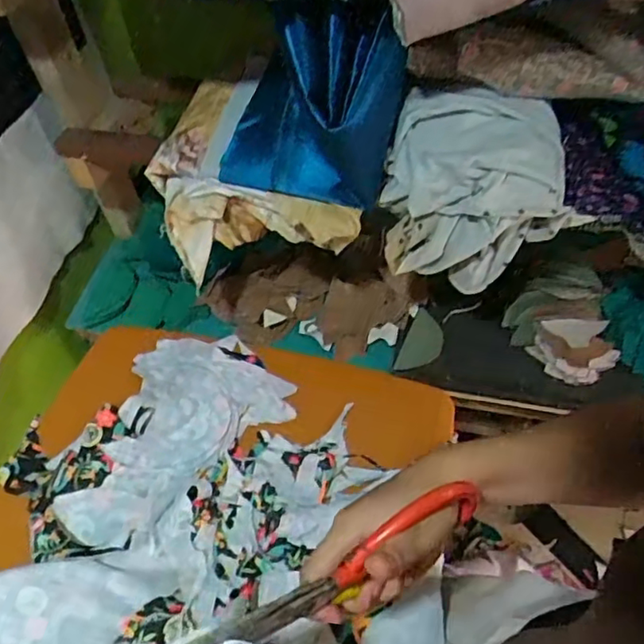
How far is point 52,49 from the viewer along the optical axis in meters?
0.749

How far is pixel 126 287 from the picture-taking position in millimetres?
963

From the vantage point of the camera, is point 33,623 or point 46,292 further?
point 46,292

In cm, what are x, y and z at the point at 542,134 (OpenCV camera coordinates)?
(22.1, -18.8, 60.4)

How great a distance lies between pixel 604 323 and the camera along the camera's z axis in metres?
0.802

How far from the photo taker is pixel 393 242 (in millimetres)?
686

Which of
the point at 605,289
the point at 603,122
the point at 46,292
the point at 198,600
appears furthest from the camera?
the point at 46,292

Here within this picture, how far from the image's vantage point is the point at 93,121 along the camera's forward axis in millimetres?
879

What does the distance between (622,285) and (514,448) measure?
53.7 cm

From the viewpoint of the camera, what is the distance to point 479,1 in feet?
1.593

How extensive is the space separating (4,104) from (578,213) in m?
0.723

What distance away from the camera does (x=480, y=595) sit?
60.9 centimetres

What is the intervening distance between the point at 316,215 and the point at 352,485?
0.956 ft

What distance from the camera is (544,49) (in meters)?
0.579

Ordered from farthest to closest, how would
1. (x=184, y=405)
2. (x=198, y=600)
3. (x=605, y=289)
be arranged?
1. (x=605, y=289)
2. (x=184, y=405)
3. (x=198, y=600)

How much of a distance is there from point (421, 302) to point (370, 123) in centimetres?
29.6

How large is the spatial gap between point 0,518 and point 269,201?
0.609 m

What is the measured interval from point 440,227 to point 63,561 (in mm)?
505

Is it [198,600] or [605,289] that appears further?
[605,289]

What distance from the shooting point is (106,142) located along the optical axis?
79.7 centimetres

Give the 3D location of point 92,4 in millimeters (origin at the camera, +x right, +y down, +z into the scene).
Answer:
(-347, -481, 911)

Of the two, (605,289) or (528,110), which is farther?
(605,289)

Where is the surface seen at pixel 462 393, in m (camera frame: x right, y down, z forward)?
(0.190, 0.096, 0.813)
